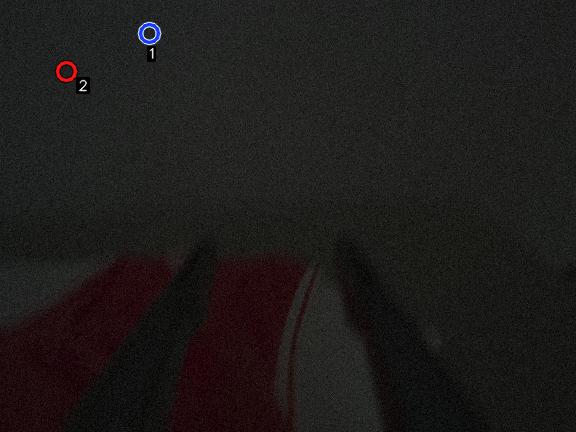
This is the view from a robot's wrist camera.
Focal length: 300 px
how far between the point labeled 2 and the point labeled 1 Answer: 16.4 centimetres
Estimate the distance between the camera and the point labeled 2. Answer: 49.3 centimetres
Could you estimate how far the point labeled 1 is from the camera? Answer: 47.2 centimetres
